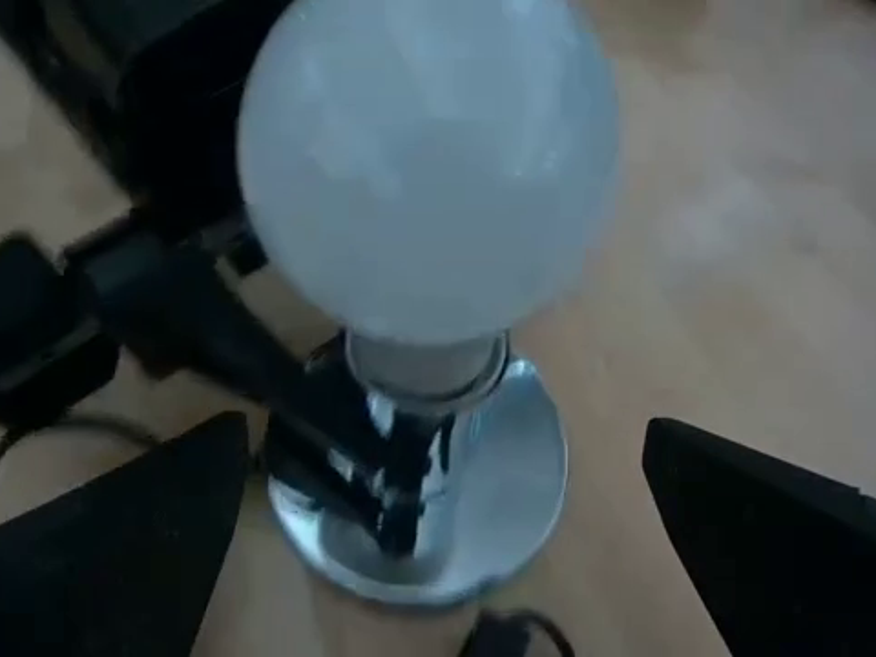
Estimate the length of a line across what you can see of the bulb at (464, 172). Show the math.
Actual size ~ 5.5 cm
Edges: (239, 172), (614, 172)
Apparent size = 614 - 239 = 375 px
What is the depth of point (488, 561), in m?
0.180
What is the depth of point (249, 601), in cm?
17.6
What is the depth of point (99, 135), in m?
0.154
